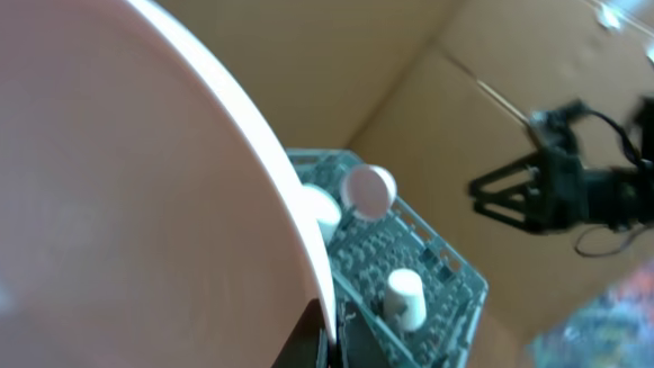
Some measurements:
**Question:** closer to camera: the spot at pixel x=647, y=242 or the plate at x=106, y=187?
**Answer:** Should be the plate at x=106, y=187.

**Question:** nearer the camera? the spot at pixel x=97, y=302 or the spot at pixel x=570, y=53
**Answer:** The spot at pixel x=97, y=302 sits closer.

**Question:** Which one is more in the foreground, the spot at pixel x=279, y=284 or the spot at pixel x=319, y=202?
**Answer:** The spot at pixel x=279, y=284, I think.

**Question:** Is the spot at pixel x=445, y=141 or is the spot at pixel x=127, y=65 the farther one from the camera?
**Answer:** The spot at pixel x=445, y=141 is the more distant one.

**Question:** Q: distance between the plate at x=106, y=187 and the spot at pixel x=97, y=302, in centimetres?
**Answer:** About 4.3 centimeters.

